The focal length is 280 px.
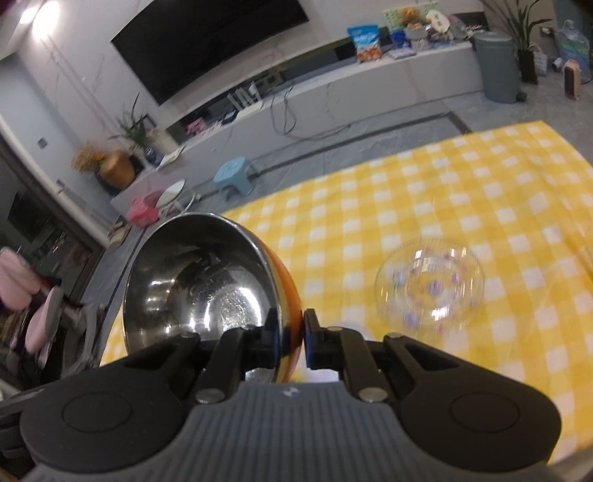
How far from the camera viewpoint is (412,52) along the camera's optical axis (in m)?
1.221

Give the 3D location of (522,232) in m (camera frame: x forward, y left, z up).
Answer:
(0.297, -0.326, 0.024)

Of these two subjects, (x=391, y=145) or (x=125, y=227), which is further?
(x=125, y=227)

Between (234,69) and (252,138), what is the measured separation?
527 millimetres

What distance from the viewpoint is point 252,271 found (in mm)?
162

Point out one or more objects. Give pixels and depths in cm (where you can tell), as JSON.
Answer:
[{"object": "long TV bench", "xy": [333, 85], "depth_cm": 139.5}, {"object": "clear glass plate", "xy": [430, 292]}]

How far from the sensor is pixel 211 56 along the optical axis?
1.406 m

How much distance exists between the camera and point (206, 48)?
1356 millimetres

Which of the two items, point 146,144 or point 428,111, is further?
point 146,144

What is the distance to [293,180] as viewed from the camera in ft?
4.717

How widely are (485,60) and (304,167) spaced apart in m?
1.248

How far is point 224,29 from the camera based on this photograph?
1.261m

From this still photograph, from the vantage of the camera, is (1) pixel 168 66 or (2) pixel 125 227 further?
(2) pixel 125 227

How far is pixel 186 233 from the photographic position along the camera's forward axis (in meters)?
0.157

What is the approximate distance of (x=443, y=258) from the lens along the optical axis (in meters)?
0.341

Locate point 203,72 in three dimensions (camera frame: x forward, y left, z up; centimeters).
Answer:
(149.5, 60.2, 116.5)

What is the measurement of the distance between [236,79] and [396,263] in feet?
5.894

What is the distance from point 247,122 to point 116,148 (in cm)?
139.6
